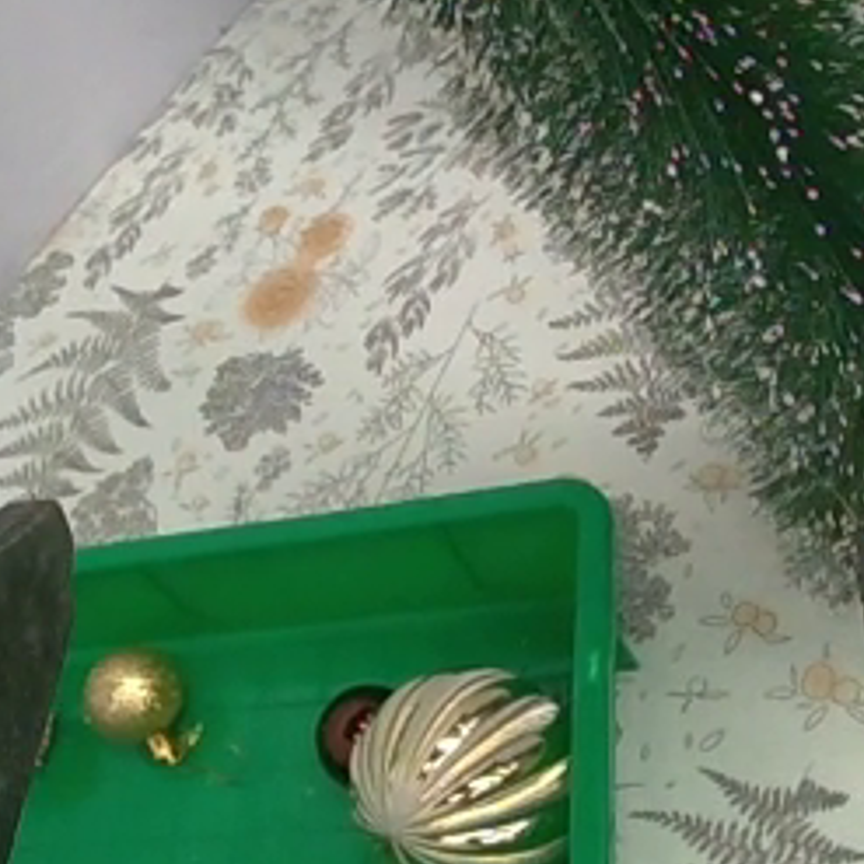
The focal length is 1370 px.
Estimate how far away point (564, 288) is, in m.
0.61
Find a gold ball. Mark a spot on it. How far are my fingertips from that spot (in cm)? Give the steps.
Where the fingertips would meet: pixel (456, 543), depth ≈ 14.9 cm
Gold ball: pixel (131, 701), depth ≈ 52.0 cm
Ahead = object depth − fingertip depth = 52.0 − 14.9 = 37.1 cm
Right of the fingertips ≈ -12.9 cm
Down from the fingertips ≈ 10.9 cm
Total distance = √(ahead² + right² + down²) = √(37.1² + (-12.9)² + 10.9²) = 40.8 cm
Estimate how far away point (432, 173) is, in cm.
69.3
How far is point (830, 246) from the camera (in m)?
0.30
